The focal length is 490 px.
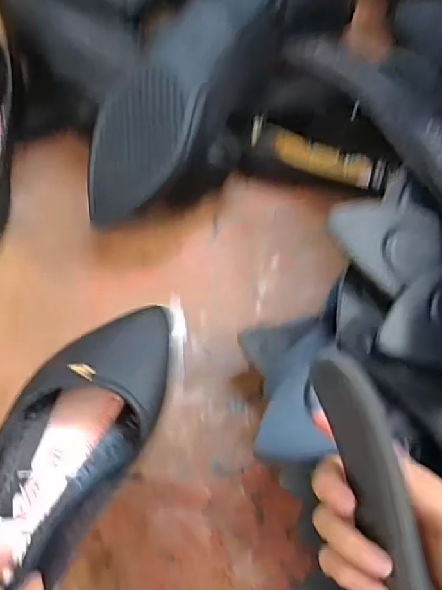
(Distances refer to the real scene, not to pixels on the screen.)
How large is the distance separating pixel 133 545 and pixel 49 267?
279 millimetres

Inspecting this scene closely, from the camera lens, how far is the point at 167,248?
507 millimetres

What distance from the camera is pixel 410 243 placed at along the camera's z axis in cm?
41.8

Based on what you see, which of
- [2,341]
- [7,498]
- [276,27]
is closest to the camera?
[7,498]

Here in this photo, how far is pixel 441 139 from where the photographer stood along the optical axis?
0.46 m

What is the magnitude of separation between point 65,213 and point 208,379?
0.724ft

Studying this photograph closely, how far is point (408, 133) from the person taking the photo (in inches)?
18.01

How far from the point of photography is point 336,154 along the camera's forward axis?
0.57 metres

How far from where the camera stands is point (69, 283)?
1.561ft

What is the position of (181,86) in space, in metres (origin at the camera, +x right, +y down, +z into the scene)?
(-0.038, -0.160, 0.453)

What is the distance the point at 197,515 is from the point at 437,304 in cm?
24.5

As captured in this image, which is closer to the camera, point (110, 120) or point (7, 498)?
point (7, 498)

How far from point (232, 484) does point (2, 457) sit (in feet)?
0.69

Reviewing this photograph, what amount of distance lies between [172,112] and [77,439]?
0.29 meters

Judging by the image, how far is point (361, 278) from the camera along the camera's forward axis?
1.339 ft

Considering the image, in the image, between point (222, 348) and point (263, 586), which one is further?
point (222, 348)

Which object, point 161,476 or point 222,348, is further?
point 222,348

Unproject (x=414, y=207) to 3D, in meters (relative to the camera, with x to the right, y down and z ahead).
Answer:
(0.146, -0.058, 0.439)

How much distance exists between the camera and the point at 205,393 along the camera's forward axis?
0.45 m

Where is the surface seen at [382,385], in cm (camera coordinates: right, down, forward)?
(11.0, 6.8, 35.6)

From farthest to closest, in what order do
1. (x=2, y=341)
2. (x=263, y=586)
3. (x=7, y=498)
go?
(x=2, y=341) > (x=263, y=586) > (x=7, y=498)

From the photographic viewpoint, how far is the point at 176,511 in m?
0.39

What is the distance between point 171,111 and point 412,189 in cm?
20.4
